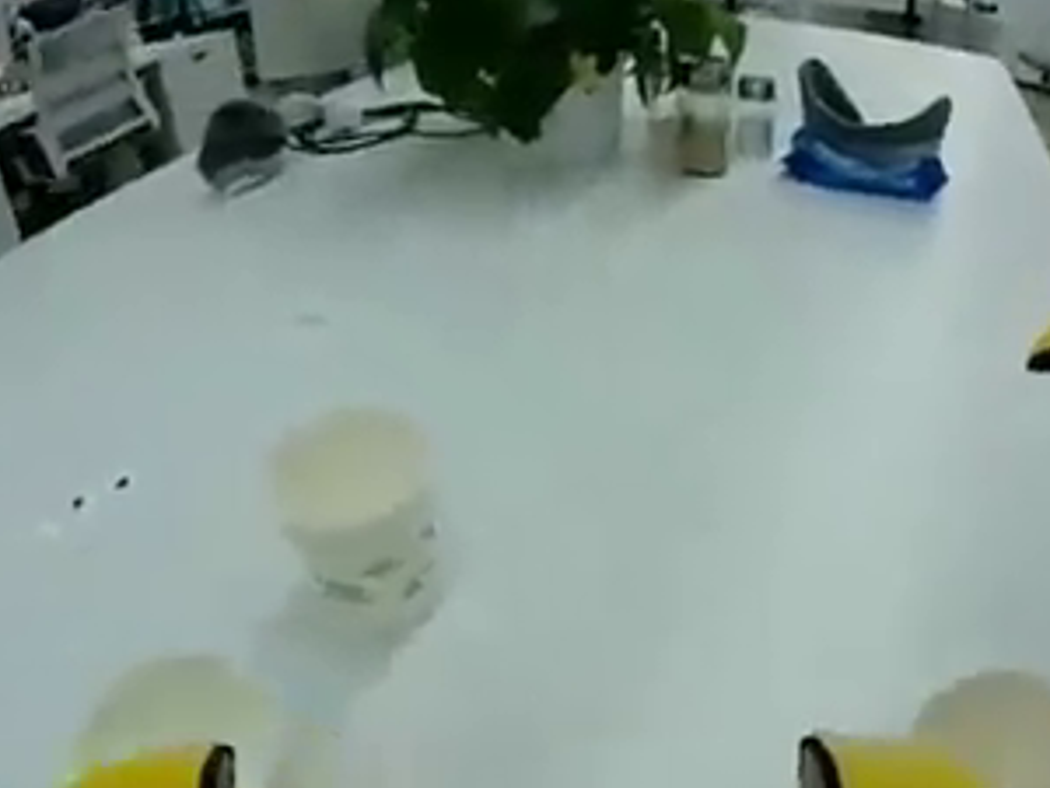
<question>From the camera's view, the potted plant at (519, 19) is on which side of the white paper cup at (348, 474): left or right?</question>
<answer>right</answer>
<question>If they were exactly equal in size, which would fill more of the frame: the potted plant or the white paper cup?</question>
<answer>the white paper cup</answer>
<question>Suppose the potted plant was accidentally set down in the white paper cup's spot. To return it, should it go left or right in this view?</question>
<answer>right</answer>
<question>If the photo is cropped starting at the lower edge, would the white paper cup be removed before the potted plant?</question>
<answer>yes</answer>
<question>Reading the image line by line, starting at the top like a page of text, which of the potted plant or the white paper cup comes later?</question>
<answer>the white paper cup</answer>
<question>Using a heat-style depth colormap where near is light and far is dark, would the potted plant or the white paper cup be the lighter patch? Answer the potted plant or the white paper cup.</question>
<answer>the white paper cup</answer>
